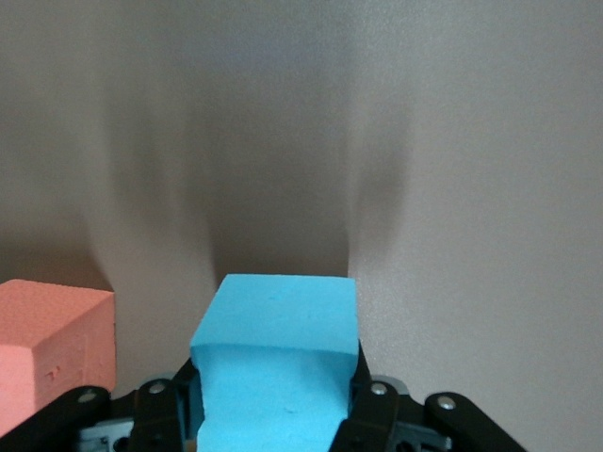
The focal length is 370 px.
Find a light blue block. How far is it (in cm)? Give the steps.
Location: (275, 341)
Edge pixels: (194, 363), (356, 363)
Span in the image = 356 - 194 = 162 px
Real span ≈ 5.6 cm
Distance from the camera = focal length · real span / span in the image = 370 · 5.6 / 162 = 12.8 cm
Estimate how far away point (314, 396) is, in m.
0.126
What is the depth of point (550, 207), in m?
0.174
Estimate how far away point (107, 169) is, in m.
0.184
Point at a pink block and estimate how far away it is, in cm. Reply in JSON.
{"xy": [57, 329], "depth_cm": 16.0}
